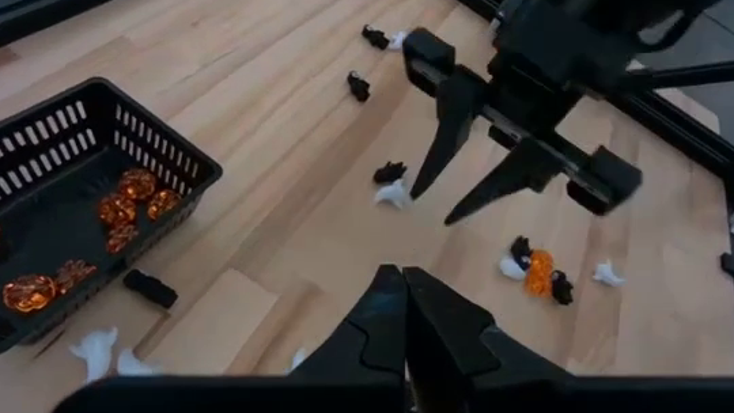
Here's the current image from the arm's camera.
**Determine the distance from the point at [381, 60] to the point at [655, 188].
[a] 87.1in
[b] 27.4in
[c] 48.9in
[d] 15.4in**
d

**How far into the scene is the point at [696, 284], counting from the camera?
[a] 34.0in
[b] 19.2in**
b

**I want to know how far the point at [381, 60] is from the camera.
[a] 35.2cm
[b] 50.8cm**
b

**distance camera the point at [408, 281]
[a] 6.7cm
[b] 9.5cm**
b

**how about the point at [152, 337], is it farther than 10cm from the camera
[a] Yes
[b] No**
a

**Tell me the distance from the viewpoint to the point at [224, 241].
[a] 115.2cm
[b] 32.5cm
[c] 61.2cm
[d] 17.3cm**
b

